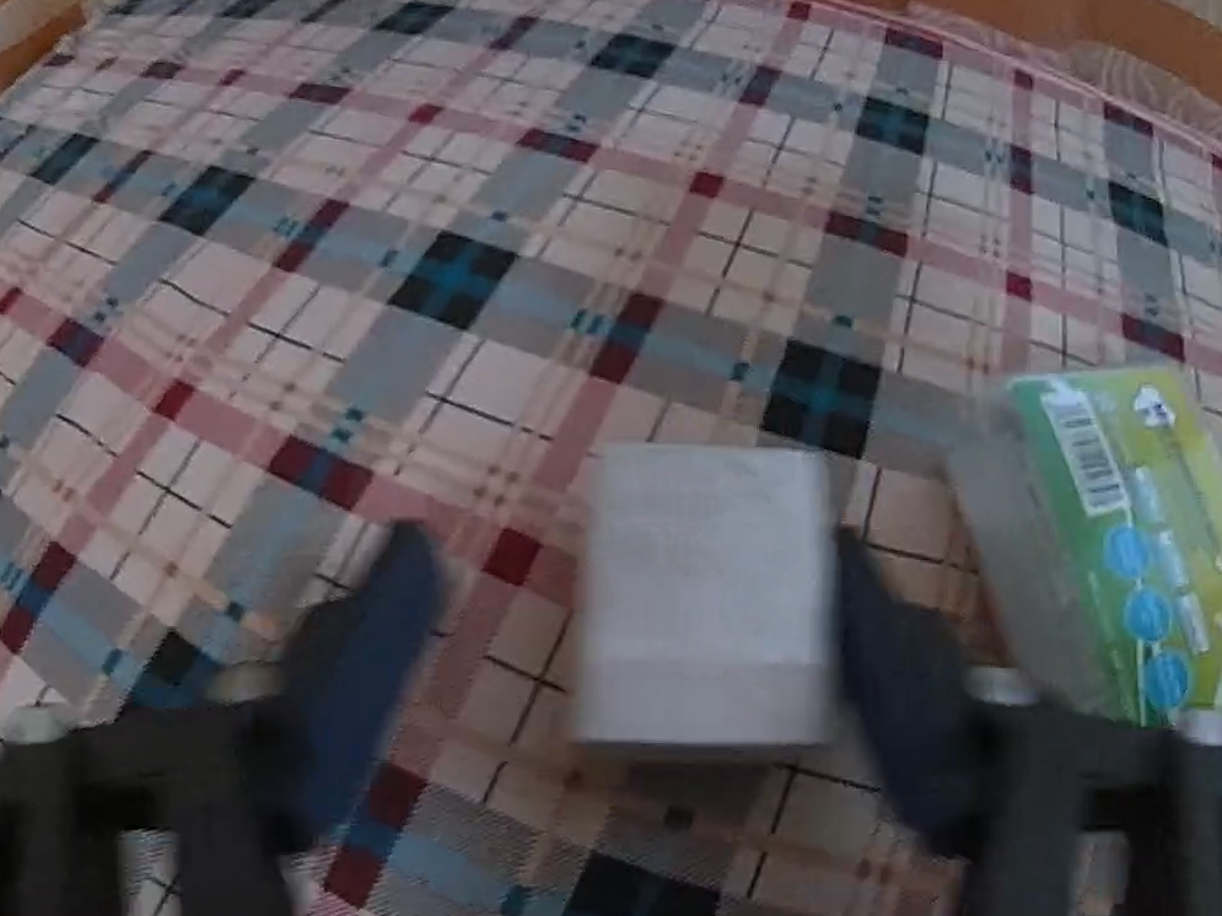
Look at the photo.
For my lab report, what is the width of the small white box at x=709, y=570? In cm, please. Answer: 3.6 cm
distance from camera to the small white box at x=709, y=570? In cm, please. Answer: 10.4 cm
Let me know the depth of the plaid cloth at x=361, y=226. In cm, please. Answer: 17.5 cm
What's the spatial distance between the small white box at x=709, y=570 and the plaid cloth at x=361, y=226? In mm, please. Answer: 121 mm
